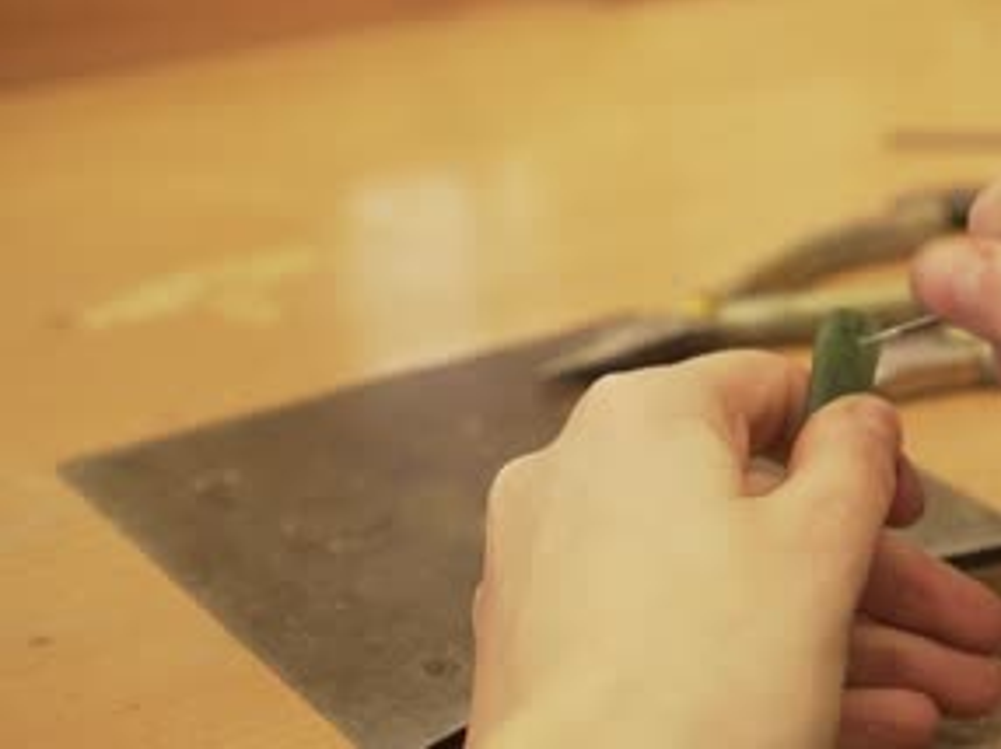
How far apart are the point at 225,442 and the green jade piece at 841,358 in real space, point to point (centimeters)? 14.9 centimeters
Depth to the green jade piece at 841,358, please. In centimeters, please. 56.8 centimeters
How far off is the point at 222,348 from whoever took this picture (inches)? 27.3 inches
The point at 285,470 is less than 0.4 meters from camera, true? no
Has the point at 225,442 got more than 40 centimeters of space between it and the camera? yes
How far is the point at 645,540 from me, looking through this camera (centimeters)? 51.1 centimeters
